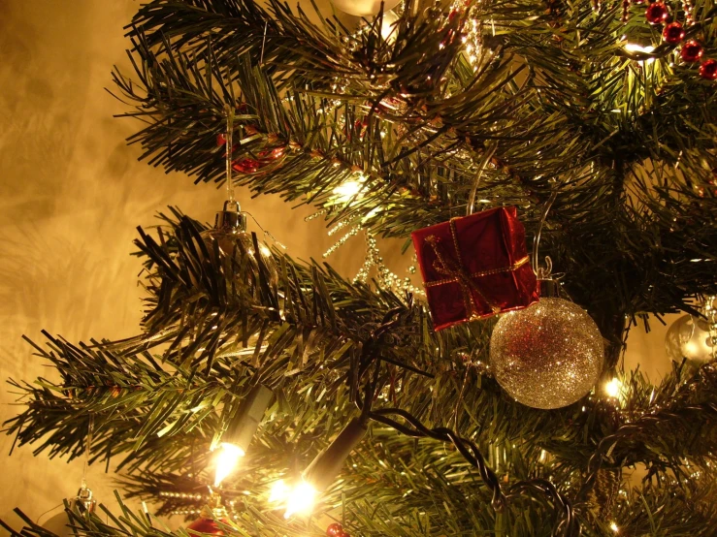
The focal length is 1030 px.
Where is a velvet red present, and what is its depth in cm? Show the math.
Pixel: (475, 267)
Edge pixels: (424, 286), (525, 248)
Size in pixels = √((525 - 424)² + (286 - 248)²) = 108 px
Actual size ≈ 4.7 cm
Depth = focal length × actual size / size in pixels = 1030 × 4.7 / 108 = 44.8 cm
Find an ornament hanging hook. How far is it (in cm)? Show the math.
Pixel: (229, 157)
Edge pixels: (228, 104), (237, 211)
Size in pixels = √((237 - 228)² + (211 - 104)²) = 107 px
Actual size ≈ 5.1 cm
Depth = focal length × actual size / size in pixels = 1030 × 5.1 / 107 = 49.1 cm
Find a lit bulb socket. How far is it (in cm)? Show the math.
Pixel: (335, 456)
Edge pixels: (311, 486), (363, 420)
Size in pixels = √((363 - 311)² + (486 - 420)²) = 84 px
Actual size ≈ 3.7 cm
Depth = focal length × actual size / size in pixels = 1030 × 3.7 / 84 = 45.4 cm
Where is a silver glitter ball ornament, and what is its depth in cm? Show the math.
Pixel: (546, 353)
Edge pixels: (490, 359), (603, 348)
Size in pixels = √((603 - 490)² + (359 - 348)²) = 114 px
Actual size ≈ 5.4 cm
Depth = focal length × actual size / size in pixels = 1030 × 5.4 / 114 = 48.8 cm
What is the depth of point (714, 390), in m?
0.514
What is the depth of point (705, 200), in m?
0.488
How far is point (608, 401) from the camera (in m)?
0.558
